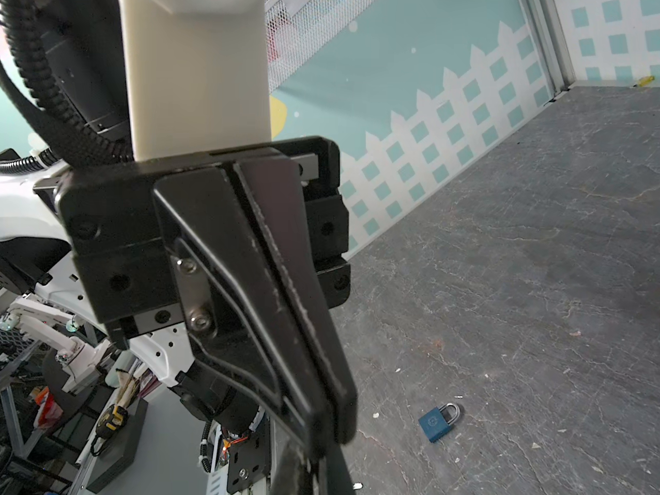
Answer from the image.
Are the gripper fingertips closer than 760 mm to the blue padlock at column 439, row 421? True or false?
True.
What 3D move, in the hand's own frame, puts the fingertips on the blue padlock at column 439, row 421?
131 mm right; 204 mm down; 185 mm forward.
